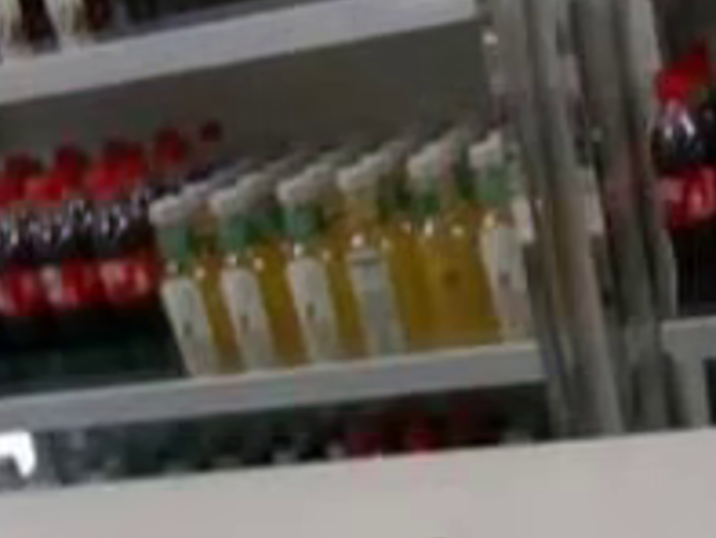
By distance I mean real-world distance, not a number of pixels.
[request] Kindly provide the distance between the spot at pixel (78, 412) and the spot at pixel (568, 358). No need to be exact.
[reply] Somewhere around 2 ft.
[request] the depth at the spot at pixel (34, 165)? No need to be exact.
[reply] I'd estimate 5 ft.
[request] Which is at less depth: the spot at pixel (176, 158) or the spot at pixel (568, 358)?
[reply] The spot at pixel (568, 358) is nearer the lens.
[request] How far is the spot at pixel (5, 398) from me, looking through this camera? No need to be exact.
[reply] That's 5 ft.
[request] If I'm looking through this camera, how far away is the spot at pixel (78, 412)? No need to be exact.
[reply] Around 5 ft.
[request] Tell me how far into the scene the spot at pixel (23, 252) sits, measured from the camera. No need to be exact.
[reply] The spot at pixel (23, 252) sits about 5 ft away.
